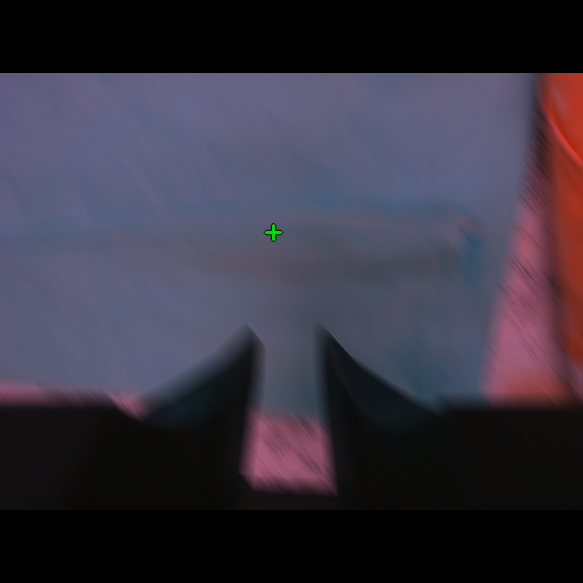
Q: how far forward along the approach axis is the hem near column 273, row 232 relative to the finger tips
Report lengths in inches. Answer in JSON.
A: {"estimate_in": 2.8}
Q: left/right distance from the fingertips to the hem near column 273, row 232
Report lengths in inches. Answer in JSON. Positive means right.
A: {"right_in": -0.4}
